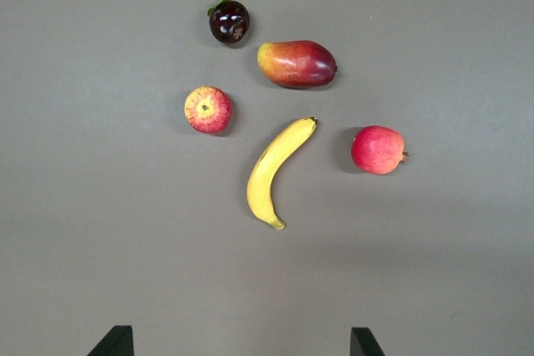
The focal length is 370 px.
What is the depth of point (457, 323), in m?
0.671
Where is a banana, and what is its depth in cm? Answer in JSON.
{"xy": [266, 172], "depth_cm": 59.0}
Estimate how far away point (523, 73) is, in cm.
58.8
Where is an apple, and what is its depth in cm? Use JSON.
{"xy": [207, 109], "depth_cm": 54.9}
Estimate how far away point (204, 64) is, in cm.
59.8
